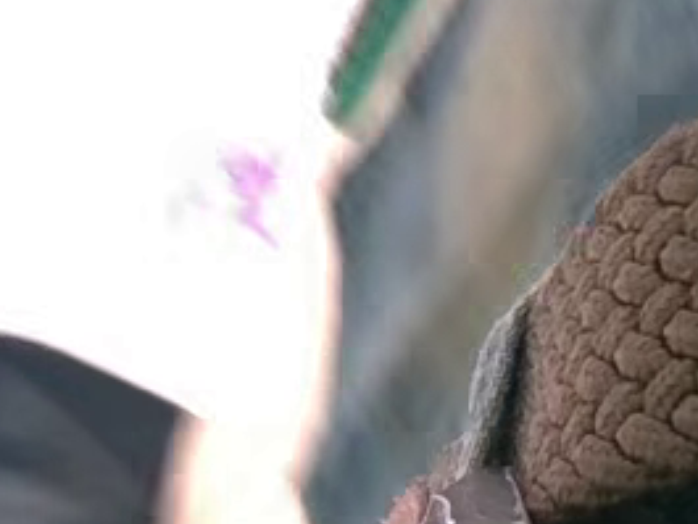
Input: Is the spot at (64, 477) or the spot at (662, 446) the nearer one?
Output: the spot at (662, 446)
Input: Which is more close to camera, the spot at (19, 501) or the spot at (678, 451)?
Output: the spot at (678, 451)
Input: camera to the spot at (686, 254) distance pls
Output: 7.2 cm
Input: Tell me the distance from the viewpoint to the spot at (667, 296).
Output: 7.3 cm
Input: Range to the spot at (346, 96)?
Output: 61.9 cm
